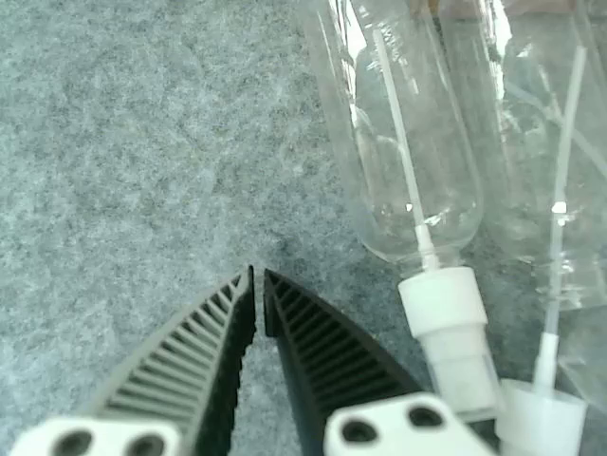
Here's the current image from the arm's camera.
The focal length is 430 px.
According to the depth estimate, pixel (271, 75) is 176 mm from the camera.
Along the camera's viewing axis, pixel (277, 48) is 178 mm out.
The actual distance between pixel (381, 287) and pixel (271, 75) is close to 96 mm.
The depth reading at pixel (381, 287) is 159 mm.
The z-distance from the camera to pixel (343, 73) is 162 mm.
